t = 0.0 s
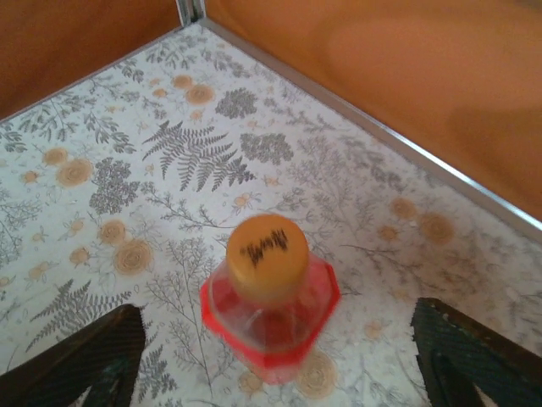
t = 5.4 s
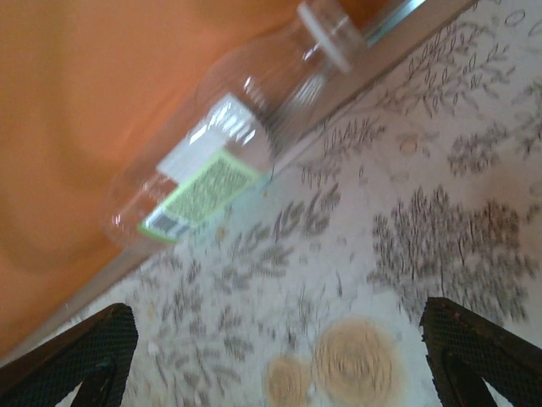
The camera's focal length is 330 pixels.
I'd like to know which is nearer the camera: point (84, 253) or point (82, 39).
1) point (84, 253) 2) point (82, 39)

2

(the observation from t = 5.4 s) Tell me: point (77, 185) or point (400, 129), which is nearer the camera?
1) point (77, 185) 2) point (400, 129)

2

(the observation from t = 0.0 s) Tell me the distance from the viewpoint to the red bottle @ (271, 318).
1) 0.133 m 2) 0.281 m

1

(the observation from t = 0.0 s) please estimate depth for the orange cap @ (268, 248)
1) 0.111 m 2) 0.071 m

1

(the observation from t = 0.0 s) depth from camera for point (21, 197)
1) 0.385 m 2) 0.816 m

1

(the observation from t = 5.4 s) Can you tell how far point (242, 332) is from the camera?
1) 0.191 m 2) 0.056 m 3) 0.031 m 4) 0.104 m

1

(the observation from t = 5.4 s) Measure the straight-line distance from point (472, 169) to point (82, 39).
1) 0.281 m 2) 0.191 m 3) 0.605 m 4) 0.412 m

2

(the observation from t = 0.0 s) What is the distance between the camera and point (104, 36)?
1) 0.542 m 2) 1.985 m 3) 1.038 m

1

